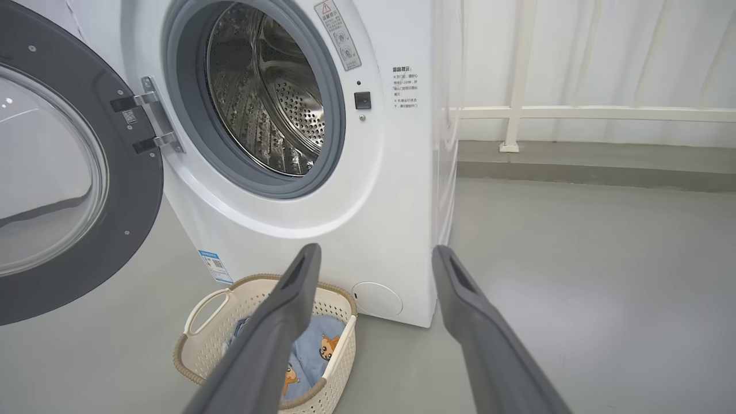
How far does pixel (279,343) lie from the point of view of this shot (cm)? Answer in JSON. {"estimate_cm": 6.7}
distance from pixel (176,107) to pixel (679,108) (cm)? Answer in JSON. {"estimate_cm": 138.3}
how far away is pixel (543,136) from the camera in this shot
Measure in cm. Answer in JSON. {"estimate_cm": 113.2}
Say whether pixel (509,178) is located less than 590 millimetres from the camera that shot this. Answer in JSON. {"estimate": false}
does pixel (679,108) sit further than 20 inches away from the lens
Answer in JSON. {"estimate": true}
